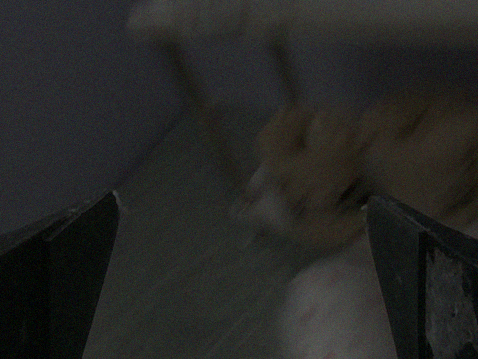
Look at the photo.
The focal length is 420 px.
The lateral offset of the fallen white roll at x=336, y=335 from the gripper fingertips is 7.1 centimetres right.
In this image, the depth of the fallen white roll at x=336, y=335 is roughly 36.3 centimetres.
